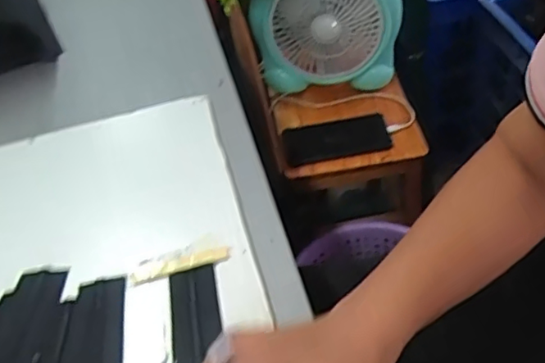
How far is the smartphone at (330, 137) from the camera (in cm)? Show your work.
Opposite edges: (284, 150), (387, 130)
Actual size across the view ≈ 16.8 cm
Size in pixels = √((387 - 284)² + (150 - 130)²) = 105 px
Focal length ≈ 590 px
Depth = focal length × actual size / size in pixels = 590 × 16.8 / 105 = 94.4 cm
